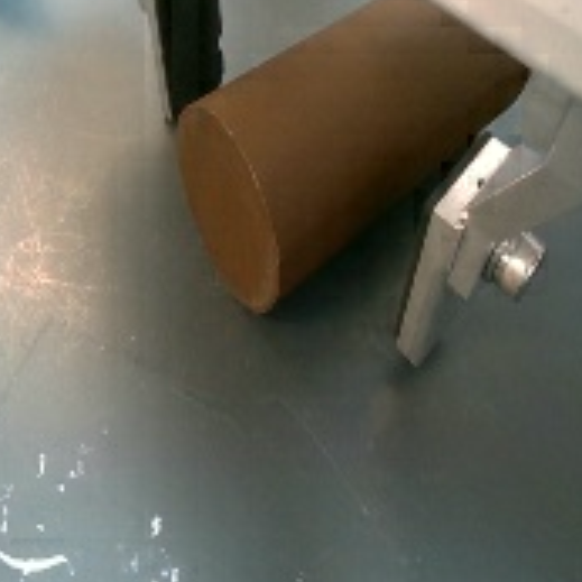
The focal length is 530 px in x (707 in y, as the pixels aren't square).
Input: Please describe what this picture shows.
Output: The picture shows a brown cylinder lying on its side on a scuffed, dark grey surface, between the two fingers of a metal gripper.
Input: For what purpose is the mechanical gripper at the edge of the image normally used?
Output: It is normally used to grasp and hold objects so that they can be moved.
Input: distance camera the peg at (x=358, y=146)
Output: Roughly 12.0 cm from the viewpoint.
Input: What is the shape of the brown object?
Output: A solid-looking cylinder
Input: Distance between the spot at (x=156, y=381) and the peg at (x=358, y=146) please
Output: Close to 6.3 cm.
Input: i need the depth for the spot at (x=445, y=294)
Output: Roughly 11.9 cm from the viewpoint.
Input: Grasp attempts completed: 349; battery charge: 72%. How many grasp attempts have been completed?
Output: A total of 349 grasp attempts have been completed.
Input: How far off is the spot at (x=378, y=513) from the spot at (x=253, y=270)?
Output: About 4.9 cm apart.
